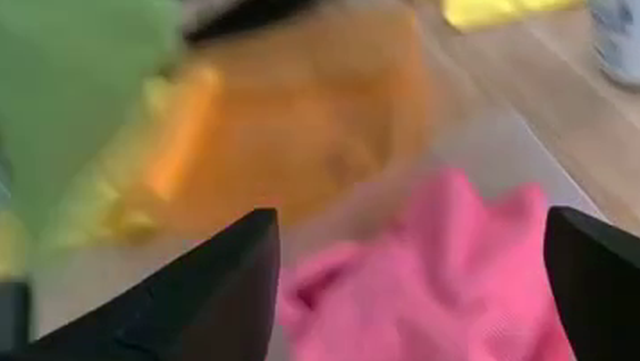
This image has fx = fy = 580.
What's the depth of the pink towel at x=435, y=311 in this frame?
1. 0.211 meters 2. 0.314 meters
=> 2
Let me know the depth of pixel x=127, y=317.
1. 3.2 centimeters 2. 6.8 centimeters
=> 2
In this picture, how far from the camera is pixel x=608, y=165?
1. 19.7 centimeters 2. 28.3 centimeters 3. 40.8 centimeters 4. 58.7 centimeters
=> 3
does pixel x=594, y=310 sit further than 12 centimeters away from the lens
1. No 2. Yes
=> 1
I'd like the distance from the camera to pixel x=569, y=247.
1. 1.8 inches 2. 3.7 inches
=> 2
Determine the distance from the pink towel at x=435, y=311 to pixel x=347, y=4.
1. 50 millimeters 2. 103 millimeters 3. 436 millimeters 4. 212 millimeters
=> 3
